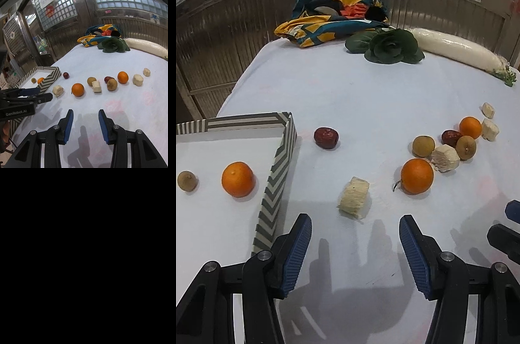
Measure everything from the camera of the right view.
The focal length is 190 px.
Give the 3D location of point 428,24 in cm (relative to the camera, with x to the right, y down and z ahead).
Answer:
(27.3, -51.0, 47.7)

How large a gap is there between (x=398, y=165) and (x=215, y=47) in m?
0.897

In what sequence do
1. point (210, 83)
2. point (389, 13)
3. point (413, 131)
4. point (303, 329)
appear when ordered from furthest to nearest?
point (210, 83) > point (389, 13) > point (413, 131) > point (303, 329)

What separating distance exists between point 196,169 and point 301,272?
0.185 meters

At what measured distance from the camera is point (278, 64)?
34.4cm

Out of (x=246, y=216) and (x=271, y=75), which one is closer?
(x=246, y=216)

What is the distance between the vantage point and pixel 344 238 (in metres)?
0.155

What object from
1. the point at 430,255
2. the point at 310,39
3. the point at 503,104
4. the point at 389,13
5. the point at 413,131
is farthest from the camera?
the point at 389,13

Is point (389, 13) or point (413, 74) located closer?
point (413, 74)

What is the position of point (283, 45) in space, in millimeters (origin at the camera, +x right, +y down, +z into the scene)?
(-173, -334, 414)

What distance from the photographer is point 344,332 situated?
0.109 metres

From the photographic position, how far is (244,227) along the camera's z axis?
0.508 feet

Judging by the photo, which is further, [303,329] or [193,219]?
[193,219]

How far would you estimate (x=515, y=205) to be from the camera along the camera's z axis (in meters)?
0.119

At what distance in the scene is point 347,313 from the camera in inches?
4.69

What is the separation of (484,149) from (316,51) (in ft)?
1.291

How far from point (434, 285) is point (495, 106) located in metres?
0.380

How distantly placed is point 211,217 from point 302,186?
0.105 meters

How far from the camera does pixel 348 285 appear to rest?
13.2 centimetres

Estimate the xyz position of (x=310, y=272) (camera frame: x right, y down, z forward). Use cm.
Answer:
(-3.1, 8.0, 13.8)

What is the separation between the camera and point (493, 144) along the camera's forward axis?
22.3 centimetres

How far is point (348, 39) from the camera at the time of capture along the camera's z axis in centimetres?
35.4

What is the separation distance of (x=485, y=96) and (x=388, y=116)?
24.9cm
